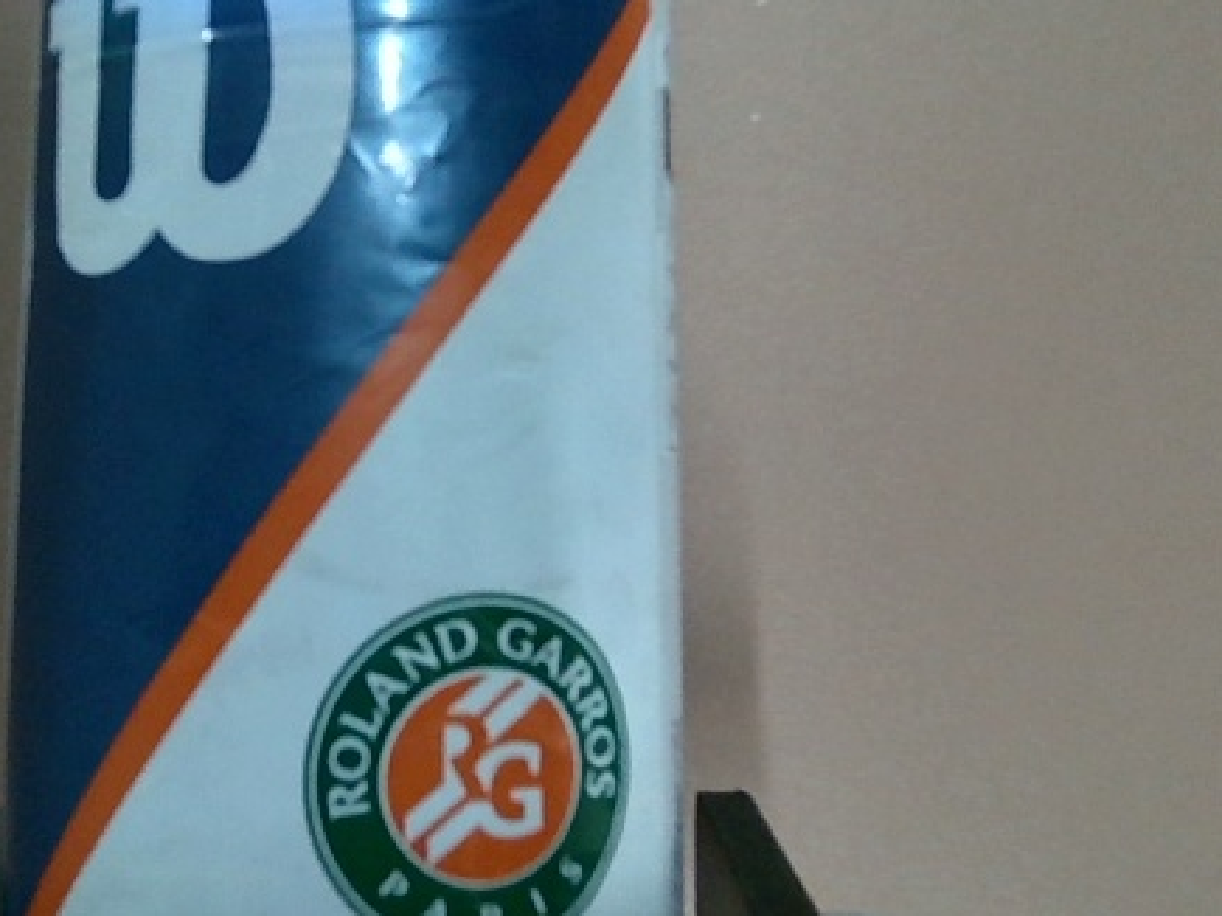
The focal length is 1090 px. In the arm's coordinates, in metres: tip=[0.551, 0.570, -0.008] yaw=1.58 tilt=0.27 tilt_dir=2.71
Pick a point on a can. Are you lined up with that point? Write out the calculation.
Can: pixel (344, 805)
Where the gripper would land: (382, 827)
Gap right in the image ≈ -0.007 m
Gap up in the image ≈ 0.017 m
Image right, in the arm's axes = (cos(yaw), sin(yaw)) = (cos(1.58), sin(1.58)) = (-0.009, 1.000)
Image up, in the arm's axes = (-sin(yaw), cos(yaw)) = (-1.000, -0.009)
Move = gap right × image right + gap up × image up = -0.007 × (-0.009, 1.000) + 0.017 × (-1.000, -0.009) = (-0.017, -0.007) m
Goal = tip + move = (0.551, 0.570) + (-0.017, -0.007) = (0.534, 0.563) m
Distance to move = √((-0.017)² + (-0.007)²) = 0.018 m
Lined up (within 0.02 m)? 0.018 < 0.02, so yes
